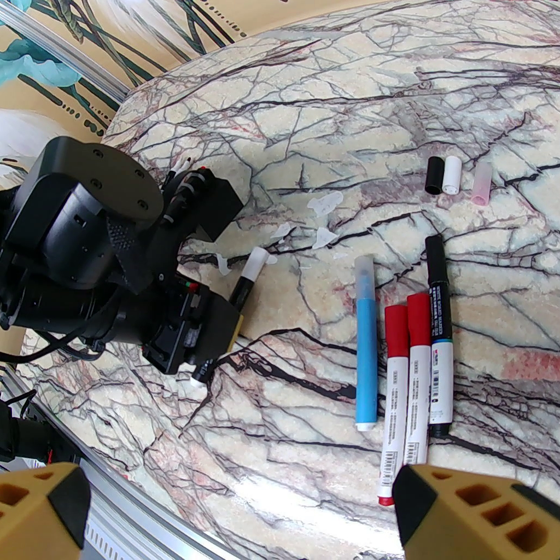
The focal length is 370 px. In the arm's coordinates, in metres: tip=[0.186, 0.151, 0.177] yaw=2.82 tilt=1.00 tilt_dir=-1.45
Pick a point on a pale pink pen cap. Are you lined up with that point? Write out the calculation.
Pale pink pen cap: at (484, 171)
Spot straight below the gripper: (386, 433)
Error right in the image ≈ 0.113 m
Error up in the image ≈ 0.183 m
Image right, in the arm's axes = (cos(yaw), sin(yaw)) = (cos(2.82), sin(2.82)) = (-0.949, 0.316)
Image up, in the arm's axes = (-sin(yaw), cos(yaw)) = (-0.316, -0.949)
Move = error right × image right + error up × image up = 0.113 × (-0.949, 0.316) + 0.183 × (-0.316, -0.949) = (-0.165, -0.138) m
Target = tip + move = (0.186, 0.151) + (-0.165, -0.138) = (0.021, 0.013) m
Distance to move = √((-0.165)² + (-0.138)²) = 0.215 m
Lined up (within 0.02 m)? 0.215 ≥ 0.02, so no
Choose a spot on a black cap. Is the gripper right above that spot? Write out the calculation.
Black cap: at (433, 244)
Spot straight below the gripper: (386, 433)
Error right in the image ≈ 0.051 m
Error up in the image ≈ 0.131 m
Image right, in the arm's axes = (cos(yaw), sin(yaw)) = (cos(2.82), sin(2.82)) = (-0.949, 0.316)
Image up, in the arm's axes = (-sin(yaw), cos(yaw)) = (-0.316, -0.949)
Move = error right × image right + error up × image up = 0.051 × (-0.949, 0.316) + 0.131 × (-0.316, -0.949) = (-0.090, -0.108) m
Target = tip + move = (0.186, 0.151) + (-0.090, -0.108) = (0.096, 0.043) m
Distance to move = √((-0.090)² + (-0.108)²) = 0.141 m
Lined up (within 0.02 m)? 0.141 ≥ 0.02, so no
